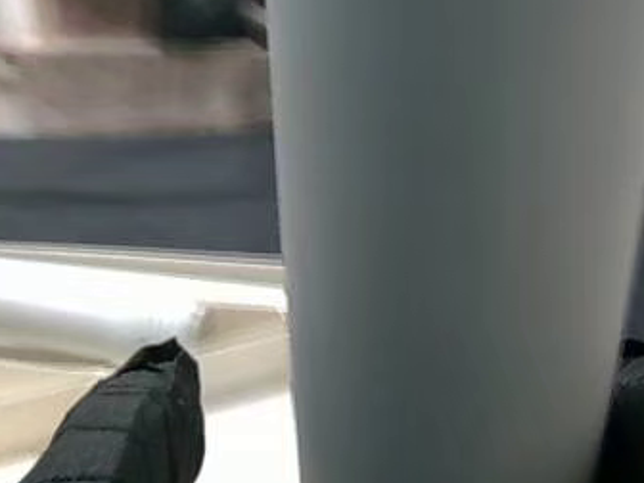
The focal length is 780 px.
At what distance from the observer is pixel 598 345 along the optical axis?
0.071 meters

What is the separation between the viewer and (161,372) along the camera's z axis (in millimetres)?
93

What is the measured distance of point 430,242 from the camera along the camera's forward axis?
64 mm

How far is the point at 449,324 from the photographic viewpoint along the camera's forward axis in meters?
0.066

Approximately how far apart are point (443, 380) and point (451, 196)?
1.7cm

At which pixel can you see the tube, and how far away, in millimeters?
(466, 317), 66 millimeters

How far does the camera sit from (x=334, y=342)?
71 millimetres

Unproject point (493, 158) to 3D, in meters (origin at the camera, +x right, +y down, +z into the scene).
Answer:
(0.013, -0.006, 0.061)

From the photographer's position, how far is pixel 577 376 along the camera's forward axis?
0.071 meters

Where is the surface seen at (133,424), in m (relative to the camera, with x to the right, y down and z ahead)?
(-0.019, 0.019, 0.078)

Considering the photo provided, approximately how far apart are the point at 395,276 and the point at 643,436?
3.4cm

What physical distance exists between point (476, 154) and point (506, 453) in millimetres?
29

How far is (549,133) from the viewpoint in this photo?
0.200ft

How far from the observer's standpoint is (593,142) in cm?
6.3
